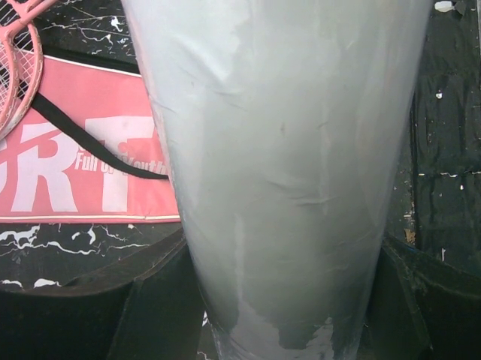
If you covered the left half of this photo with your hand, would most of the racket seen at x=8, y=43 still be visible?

no

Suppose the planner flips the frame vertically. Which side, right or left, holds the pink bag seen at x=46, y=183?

left

